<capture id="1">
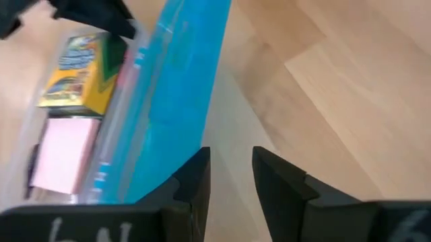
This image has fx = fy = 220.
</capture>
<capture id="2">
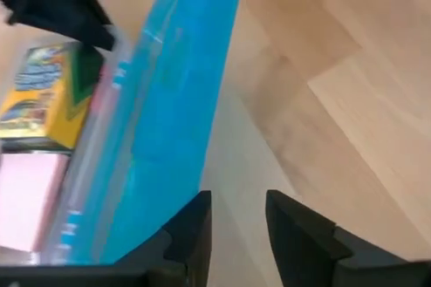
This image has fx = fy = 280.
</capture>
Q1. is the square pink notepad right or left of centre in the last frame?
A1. Left.

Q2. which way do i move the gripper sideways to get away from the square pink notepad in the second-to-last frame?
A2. Right.

